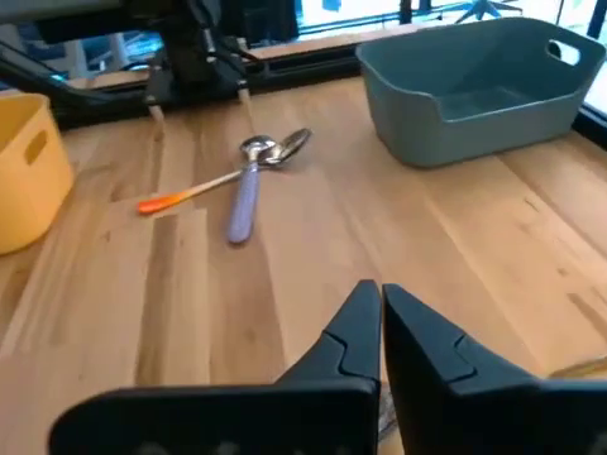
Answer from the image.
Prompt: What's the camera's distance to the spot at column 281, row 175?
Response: Approximately 38.9 centimeters.

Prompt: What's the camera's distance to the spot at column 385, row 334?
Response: Approximately 8.7 centimeters.

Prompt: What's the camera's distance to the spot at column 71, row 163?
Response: Approximately 46.1 centimeters.

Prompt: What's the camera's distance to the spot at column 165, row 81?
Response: Approximately 53.6 centimeters.

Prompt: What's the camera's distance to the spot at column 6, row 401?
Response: Approximately 25.2 centimeters.

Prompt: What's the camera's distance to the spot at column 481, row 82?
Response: Approximately 44.7 centimeters.

